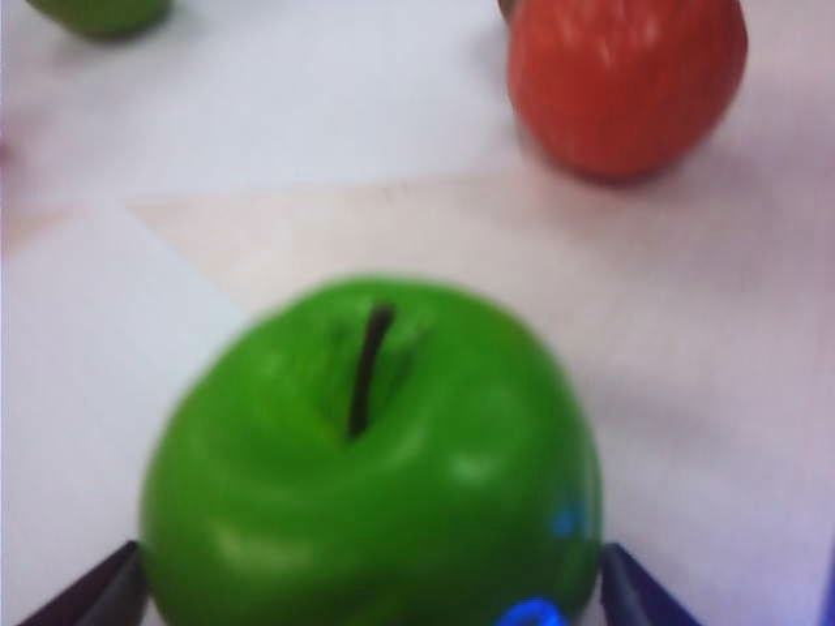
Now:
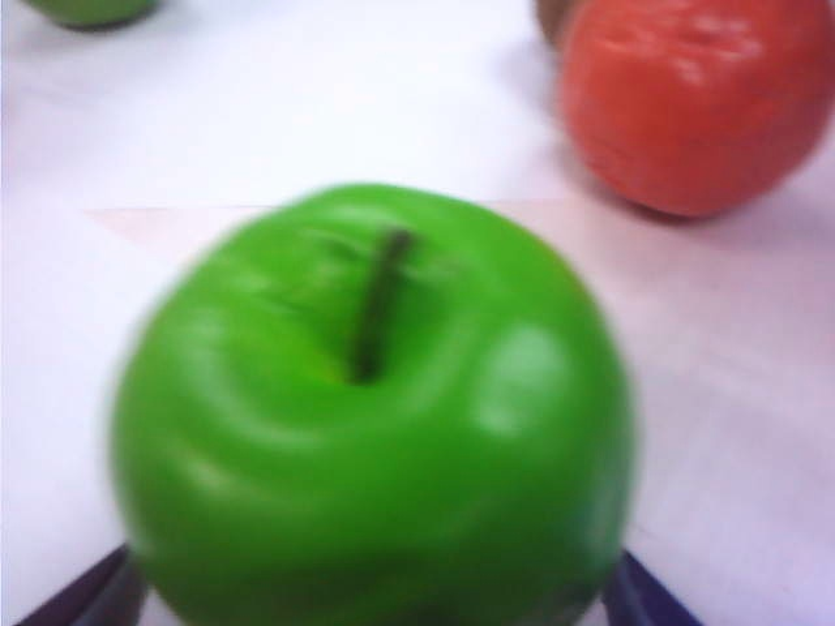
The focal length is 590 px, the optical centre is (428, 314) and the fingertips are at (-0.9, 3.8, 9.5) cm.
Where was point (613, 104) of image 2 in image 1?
[545, 87]
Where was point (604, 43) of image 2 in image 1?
[537, 33]
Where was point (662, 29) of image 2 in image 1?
[580, 19]
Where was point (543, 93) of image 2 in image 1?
[504, 73]
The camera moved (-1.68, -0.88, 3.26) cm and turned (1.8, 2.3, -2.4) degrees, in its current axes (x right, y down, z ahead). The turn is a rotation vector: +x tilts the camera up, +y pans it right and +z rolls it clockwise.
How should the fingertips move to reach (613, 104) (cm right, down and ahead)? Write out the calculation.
Match in image 1: (545, 87)
Lens distortion: small
With the camera's turn undone = (545, 87) rotated by (-1.8, -2.3, 2.4) degrees = (528, 114)
Disparity in x = 528 - 613 = -85 px
Pixels from centre = 528 - 428 = 100 px
Depth = (focal length * move right - pixels from centre * move ahead) / disparity = (590 * (-1.68) - 100 * 3.26) / (-85) = (-991.2 - 326) / (-85) = -1317.2 / (-85) = 15.5 cm
Right of the camera = (x - centre x) * depth / focal length = (613 - 428) * 15.5 / 590 = 4.9 cm
Down from the camera = (y - centre y) * depth / focal length = (104 - 314) * 15.5 / 590 = -5.5 cm
From the fingertips = (right, down, depth) - fingertips = (4.9, -5.5, 15.5) - (-0.9, 3.8, 9.5) = (5.8, -9.3, 6.0) cm
Between the fingers? no
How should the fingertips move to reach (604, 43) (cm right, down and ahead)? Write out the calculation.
Match in image 1: (537, 33)
Lens distortion: small
With the camera's turn undone = (537, 33) rotated by (-1.8, -2.3, 2.4) degrees = (522, 61)
Disparity in x = 522 - 604 = -82 px
Pixels from centre = 522 - 428 = 94 px
Depth = (focal length * move right - pixels from centre * move ahead) / disparity = (590 * (-1.68) - 94 * 3.26) / (-82) = (-991.2 - 306.44) / (-82) = -1297.64 / (-82) = 15.8 cm
Right of the camera = (x - centre x) * depth / focal length = (604 - 428) * 15.8 / 590 = 4.7 cm
Down from the camera = (y - centre y) * depth / focal length = (43 - 314) * 15.8 / 590 = -7.3 cm
From the fingertips = (right, down, depth) - fingertips = (4.7, -7.3, 15.8) - (-0.9, 3.8, 9.5) = (5.6, -11.1, 6.3) cm
Between the fingers? no
